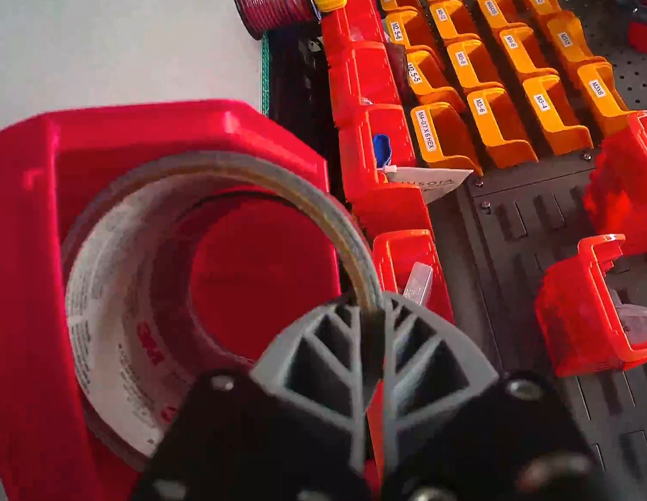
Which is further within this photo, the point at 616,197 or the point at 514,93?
the point at 514,93

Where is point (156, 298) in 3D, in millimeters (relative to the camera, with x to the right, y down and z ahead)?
(-59, 17, 152)

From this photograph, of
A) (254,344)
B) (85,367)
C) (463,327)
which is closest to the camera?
(85,367)

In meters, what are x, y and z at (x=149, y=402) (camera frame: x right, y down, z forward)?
(-0.055, 0.048, 0.137)

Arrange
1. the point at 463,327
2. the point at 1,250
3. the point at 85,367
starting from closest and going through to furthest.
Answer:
1. the point at 1,250
2. the point at 85,367
3. the point at 463,327

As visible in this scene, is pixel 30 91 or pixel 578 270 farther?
pixel 578 270

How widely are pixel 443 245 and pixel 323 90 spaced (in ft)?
1.156

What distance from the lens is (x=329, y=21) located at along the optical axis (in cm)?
49.7

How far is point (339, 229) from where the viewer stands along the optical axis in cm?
10.6

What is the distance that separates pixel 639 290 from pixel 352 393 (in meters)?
0.500

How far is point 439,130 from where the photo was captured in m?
0.556

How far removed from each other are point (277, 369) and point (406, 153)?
1.403 ft

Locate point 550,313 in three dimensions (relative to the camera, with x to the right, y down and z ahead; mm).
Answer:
(211, 64, 379)

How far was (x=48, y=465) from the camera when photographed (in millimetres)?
94

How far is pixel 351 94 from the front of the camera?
434 mm

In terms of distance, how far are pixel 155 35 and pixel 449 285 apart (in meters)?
0.411

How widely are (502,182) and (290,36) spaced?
38.2 centimetres

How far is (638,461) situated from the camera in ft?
1.242

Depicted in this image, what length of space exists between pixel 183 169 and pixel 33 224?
0.035 m

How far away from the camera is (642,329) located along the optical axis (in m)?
0.317

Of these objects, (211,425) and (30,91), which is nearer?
(211,425)

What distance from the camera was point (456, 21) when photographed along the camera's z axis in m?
0.618

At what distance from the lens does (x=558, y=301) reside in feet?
1.119
